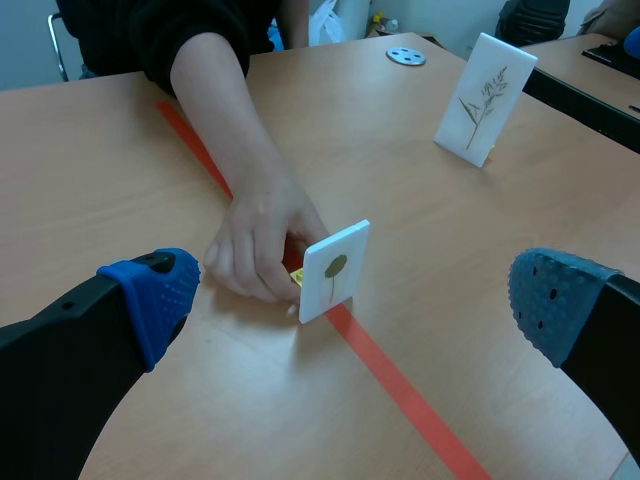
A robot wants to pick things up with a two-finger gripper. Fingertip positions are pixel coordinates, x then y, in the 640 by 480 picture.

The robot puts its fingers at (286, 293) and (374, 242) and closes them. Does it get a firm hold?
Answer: Yes

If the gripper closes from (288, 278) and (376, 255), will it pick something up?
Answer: Yes

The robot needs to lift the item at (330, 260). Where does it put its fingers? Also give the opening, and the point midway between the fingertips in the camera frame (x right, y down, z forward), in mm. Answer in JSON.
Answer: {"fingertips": [[294, 292], [368, 243]], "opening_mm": 80, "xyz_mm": [8, 14, 299]}

